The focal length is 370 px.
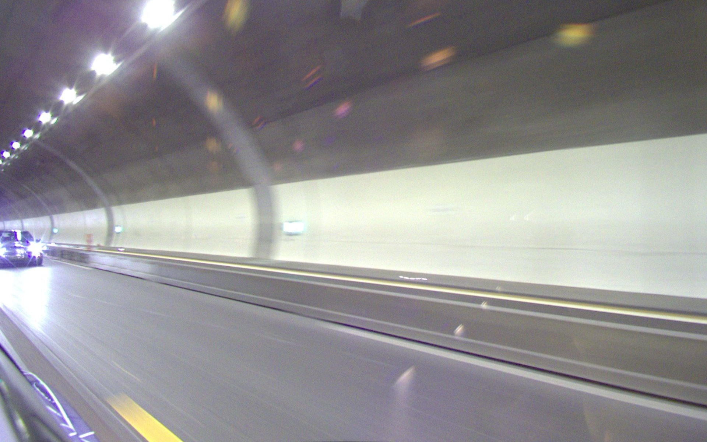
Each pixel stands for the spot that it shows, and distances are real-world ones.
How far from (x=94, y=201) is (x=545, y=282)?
33469 mm

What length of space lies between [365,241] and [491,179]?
4385mm

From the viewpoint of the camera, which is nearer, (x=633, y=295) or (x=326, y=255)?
(x=633, y=295)

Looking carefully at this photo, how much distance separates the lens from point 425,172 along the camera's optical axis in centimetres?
1037

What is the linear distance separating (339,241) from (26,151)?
29.6 metres

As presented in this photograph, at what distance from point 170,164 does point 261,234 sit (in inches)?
287

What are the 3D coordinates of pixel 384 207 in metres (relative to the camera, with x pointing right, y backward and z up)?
(1.16, -11.51, 0.37)

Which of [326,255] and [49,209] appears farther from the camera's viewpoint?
[49,209]

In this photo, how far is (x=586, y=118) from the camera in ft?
25.0

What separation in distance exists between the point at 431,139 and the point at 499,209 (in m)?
2.52

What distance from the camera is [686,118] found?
6.73 metres

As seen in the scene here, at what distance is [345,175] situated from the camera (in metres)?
12.3

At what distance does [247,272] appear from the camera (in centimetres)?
1130

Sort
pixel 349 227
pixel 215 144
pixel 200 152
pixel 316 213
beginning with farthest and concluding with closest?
pixel 200 152 > pixel 215 144 > pixel 316 213 > pixel 349 227

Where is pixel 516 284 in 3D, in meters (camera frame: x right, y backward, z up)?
(3.70, -8.06, -1.39)

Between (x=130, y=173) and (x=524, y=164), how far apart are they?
22.4 metres

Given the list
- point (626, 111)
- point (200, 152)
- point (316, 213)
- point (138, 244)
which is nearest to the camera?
point (626, 111)

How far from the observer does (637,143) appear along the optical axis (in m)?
7.26

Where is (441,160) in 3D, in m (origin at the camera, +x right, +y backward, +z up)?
(2.54, -9.98, 1.58)

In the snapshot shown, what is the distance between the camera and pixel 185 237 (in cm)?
2034

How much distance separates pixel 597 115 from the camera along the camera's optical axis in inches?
297

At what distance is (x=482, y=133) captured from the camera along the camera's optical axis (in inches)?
356
